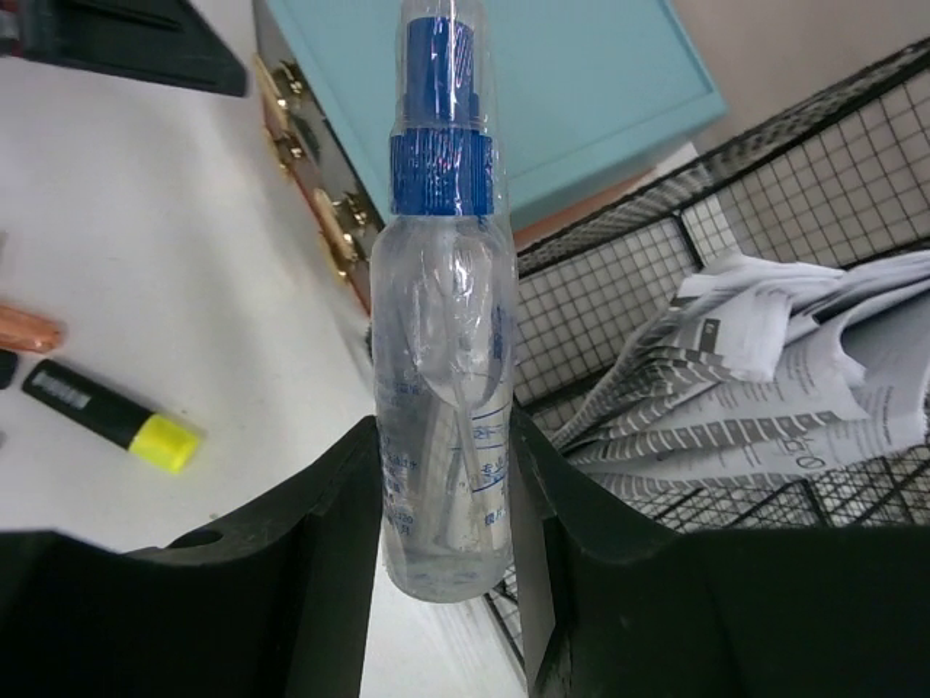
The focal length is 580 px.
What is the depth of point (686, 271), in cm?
49.9
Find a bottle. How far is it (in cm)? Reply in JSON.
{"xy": [443, 262], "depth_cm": 11.5}
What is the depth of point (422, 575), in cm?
13.7
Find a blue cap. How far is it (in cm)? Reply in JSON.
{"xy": [441, 153], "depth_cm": 11.3}
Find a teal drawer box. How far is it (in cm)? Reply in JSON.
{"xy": [605, 86], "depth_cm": 32.7}
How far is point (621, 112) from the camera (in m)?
0.328
